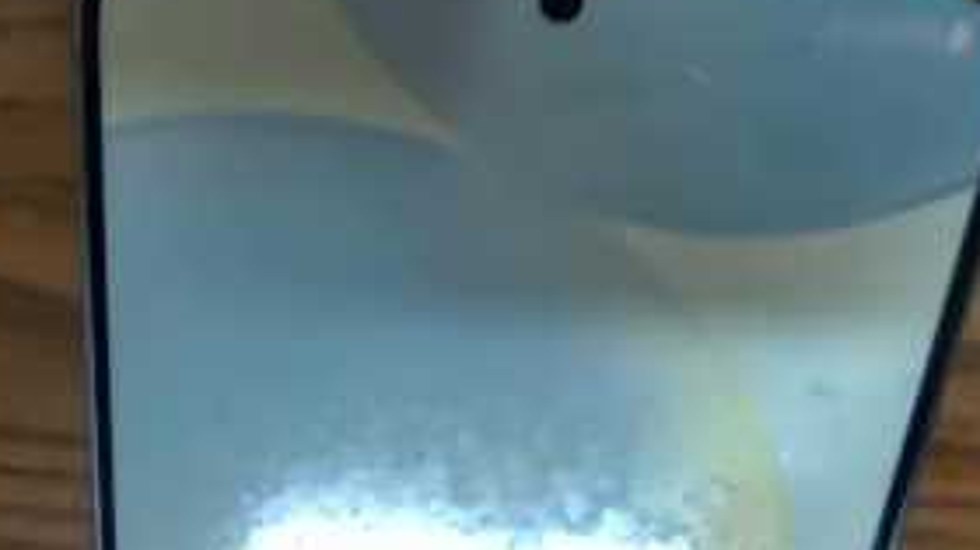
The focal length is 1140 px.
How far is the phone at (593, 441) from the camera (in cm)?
10.4
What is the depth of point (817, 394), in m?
0.10
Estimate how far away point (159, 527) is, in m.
0.11
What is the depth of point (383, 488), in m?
0.11
